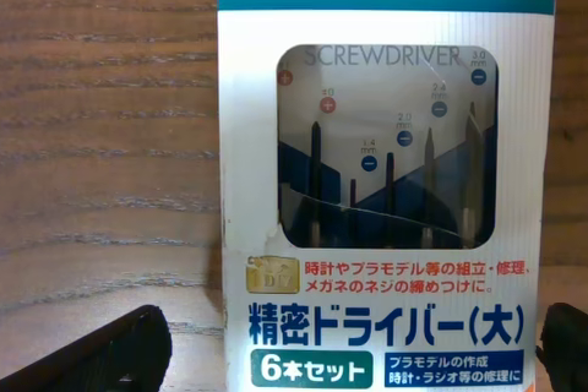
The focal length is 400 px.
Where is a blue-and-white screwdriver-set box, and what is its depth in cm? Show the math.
Pixel: (385, 66)
Edges: (222, 193), (542, 193)
Apparent span = 542 - 222 = 320 px
Physical span ≈ 7.2 cm
Depth = focal length × physical span / apparent span = 400 × 7.2 / 320 = 9.0 cm
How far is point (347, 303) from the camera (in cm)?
9.0
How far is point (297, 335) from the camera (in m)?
0.09
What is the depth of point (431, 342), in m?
0.09
